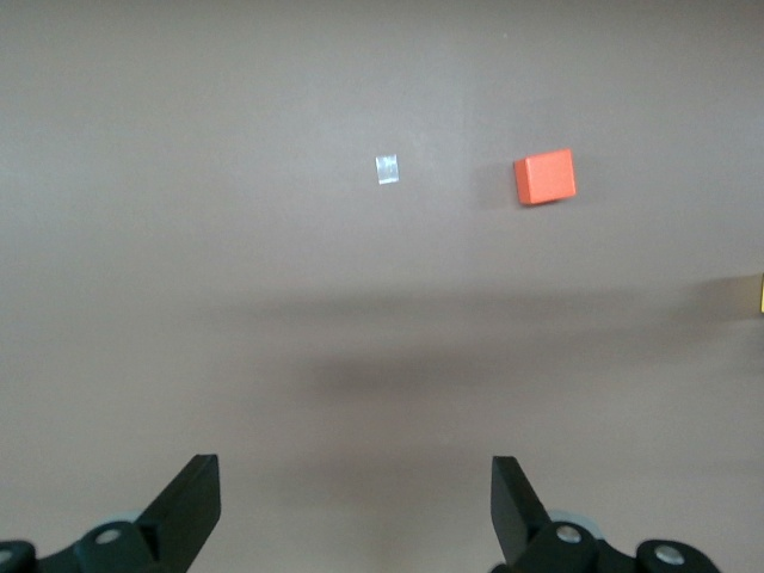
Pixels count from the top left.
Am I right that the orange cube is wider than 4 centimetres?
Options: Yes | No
Yes
